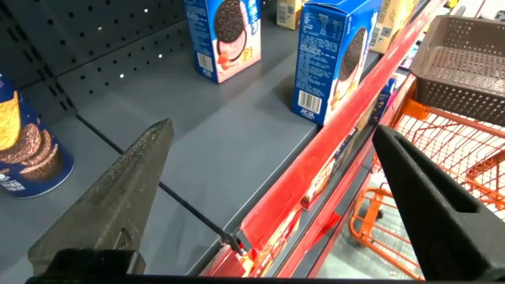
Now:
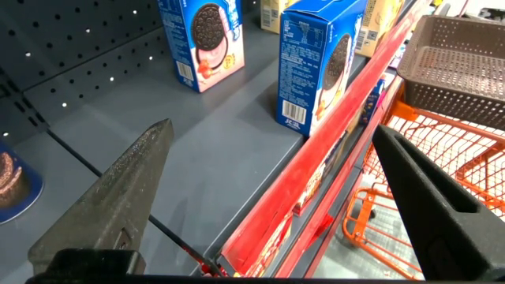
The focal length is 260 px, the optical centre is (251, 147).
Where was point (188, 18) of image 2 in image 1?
[212, 11]
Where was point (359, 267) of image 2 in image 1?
[365, 266]
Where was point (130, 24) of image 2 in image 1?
[154, 17]
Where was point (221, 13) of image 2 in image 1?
[242, 7]
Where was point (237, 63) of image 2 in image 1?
[254, 56]
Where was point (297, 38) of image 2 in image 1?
[316, 30]
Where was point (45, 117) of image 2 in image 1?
[74, 102]
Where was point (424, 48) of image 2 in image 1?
[438, 48]
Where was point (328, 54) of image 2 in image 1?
[345, 45]
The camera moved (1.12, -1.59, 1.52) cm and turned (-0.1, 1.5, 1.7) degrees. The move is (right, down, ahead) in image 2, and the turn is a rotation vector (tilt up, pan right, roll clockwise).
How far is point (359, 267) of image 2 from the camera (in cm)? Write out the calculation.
Same point in image 1: (365, 266)
Lens distortion: small
Without the rotation = (365, 266) rotated by (0.1, -1.5, -1.7) degrees = (360, 261)
Disparity in y = 261 - 267 = -6 px, too small to triangulate
Depth ~ 102.2 cm
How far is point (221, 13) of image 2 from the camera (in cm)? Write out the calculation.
Same point in image 1: (242, 7)
Lens distortion: small
Without the rotation = (242, 7) rotated by (0.1, -1.5, -1.7) degrees = (231, 7)
Disparity in x = 231 - 221 = 10 px
Pixels from centre = 231 - 251 = -20 px
Depth = (focal length * move right - pixels from centre * move ahead) / disparity = (260 * 1.12 - (-20) * 1.52) / 10 = (291.2 - (-30.4)) / 10 = 321.6 / 10 = 32.2 cm
